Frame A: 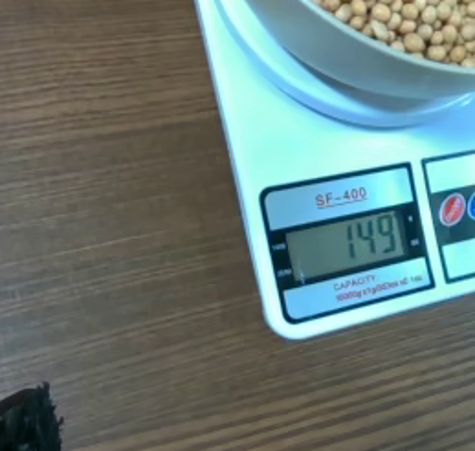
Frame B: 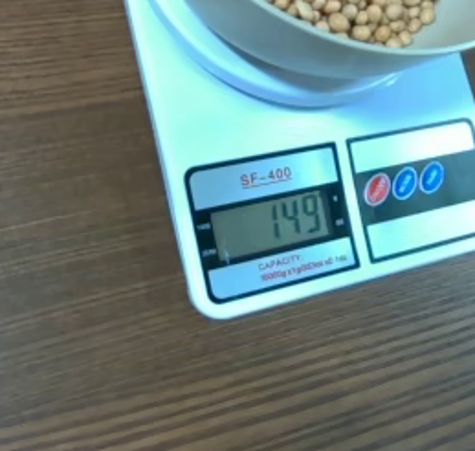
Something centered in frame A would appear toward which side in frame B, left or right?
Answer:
left
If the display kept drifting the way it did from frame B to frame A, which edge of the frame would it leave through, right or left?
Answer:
right
